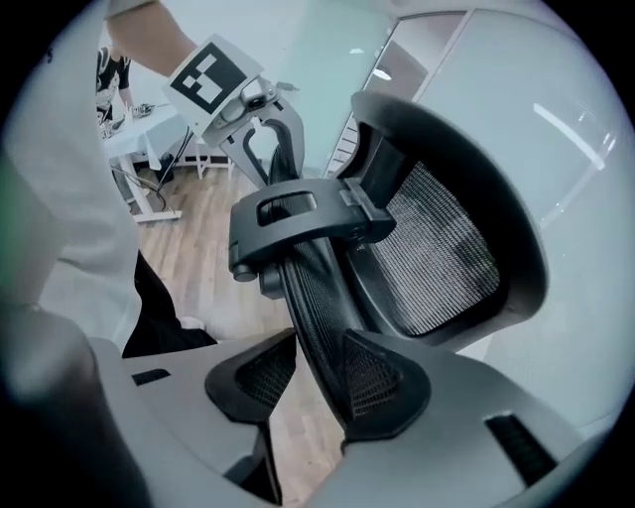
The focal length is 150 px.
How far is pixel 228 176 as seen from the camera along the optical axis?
4.547 feet

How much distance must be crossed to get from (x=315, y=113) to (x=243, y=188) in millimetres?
1136

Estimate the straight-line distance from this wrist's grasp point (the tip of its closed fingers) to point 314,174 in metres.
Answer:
2.196

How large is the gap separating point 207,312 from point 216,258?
1.196 feet

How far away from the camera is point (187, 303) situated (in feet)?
2.282

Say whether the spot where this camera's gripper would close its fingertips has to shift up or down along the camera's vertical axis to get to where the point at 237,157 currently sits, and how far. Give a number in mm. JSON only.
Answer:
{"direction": "up", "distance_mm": 177}

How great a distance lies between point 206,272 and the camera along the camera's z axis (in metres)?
0.840

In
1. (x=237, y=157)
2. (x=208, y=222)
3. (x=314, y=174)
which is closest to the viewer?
(x=237, y=157)

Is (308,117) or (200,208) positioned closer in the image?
(200,208)

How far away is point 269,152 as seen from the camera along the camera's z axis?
5.084 feet

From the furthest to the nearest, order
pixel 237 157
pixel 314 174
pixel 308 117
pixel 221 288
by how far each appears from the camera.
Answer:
pixel 314 174 → pixel 308 117 → pixel 221 288 → pixel 237 157

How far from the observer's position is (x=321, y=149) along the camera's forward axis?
5.506 ft

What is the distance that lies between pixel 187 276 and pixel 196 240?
28.4cm

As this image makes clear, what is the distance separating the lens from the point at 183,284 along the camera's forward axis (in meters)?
0.737

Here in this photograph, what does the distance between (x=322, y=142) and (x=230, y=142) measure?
1.910m

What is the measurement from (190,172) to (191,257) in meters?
1.149

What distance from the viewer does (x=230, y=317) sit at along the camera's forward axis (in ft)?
2.508

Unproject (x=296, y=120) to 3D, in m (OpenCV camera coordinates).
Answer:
(-0.029, -0.174, 0.158)

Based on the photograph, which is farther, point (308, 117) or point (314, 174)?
point (314, 174)

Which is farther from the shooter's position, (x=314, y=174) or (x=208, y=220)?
(x=314, y=174)

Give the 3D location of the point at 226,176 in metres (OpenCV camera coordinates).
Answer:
(-1.000, -0.837, 1.376)

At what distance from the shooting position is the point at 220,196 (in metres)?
1.200

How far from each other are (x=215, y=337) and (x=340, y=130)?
2294 mm

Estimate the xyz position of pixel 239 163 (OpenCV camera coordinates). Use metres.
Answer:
(-0.104, -0.118, 0.166)

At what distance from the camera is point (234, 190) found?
131.0 cm

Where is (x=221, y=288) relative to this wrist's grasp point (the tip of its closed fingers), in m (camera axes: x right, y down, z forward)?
(-0.599, 0.169, 0.722)
